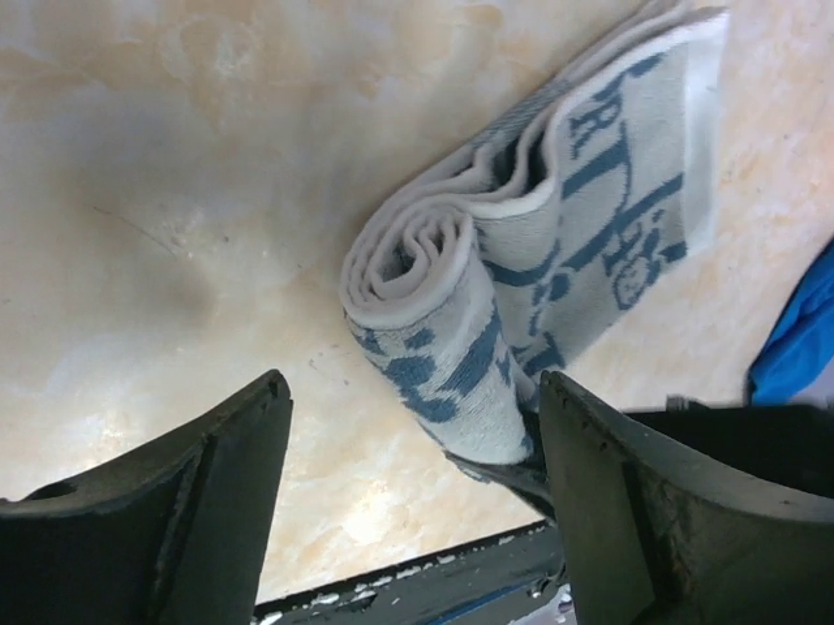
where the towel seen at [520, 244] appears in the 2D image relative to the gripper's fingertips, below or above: above
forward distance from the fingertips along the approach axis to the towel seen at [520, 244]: 2 inches
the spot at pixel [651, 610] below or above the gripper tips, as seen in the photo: below
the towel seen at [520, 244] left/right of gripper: right
